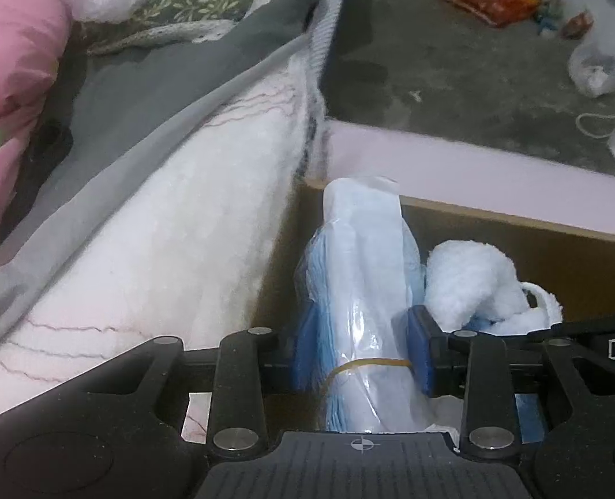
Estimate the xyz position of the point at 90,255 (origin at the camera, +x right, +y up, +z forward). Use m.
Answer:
(-0.122, -0.005, 0.222)

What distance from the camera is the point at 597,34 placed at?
1.335 metres

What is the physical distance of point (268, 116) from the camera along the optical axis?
309mm

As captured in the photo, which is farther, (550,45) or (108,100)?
(550,45)

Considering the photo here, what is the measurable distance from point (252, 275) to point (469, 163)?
0.242 metres

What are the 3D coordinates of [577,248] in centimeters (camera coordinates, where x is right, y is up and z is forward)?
(13.4, -0.2, 18.8)

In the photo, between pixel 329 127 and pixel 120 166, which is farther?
pixel 329 127

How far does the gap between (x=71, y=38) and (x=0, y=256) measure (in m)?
0.306

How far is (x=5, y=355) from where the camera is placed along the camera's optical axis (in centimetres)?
19.0

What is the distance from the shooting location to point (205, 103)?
287 mm

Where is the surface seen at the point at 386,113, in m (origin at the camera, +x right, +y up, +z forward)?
(0.211, 0.372, 1.132)

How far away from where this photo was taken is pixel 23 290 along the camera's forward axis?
20.8 centimetres

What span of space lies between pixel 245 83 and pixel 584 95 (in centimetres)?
143.9

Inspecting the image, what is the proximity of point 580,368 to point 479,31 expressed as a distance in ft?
5.831

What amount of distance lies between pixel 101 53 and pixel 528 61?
1.501 meters

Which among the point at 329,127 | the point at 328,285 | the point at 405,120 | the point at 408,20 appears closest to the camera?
the point at 328,285

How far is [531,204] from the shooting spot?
0.337 meters

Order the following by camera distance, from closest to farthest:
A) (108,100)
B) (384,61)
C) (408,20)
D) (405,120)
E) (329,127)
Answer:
(108,100) < (329,127) < (405,120) < (384,61) < (408,20)

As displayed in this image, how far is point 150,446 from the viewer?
0.061 meters

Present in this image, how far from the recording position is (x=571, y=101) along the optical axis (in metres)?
1.214

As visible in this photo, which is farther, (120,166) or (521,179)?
(521,179)

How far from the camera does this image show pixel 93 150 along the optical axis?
263mm

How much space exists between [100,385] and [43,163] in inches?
11.49
